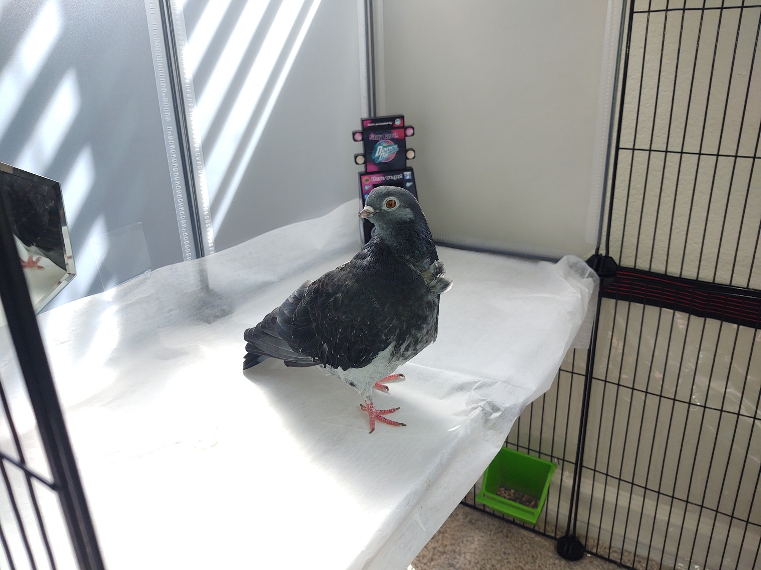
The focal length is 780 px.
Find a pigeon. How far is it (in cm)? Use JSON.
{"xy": [363, 304], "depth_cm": 68.5}
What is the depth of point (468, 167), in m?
1.096
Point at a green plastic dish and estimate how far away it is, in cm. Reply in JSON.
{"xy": [517, 480], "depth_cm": 113.8}
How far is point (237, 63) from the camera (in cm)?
89.8
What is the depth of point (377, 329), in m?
0.679
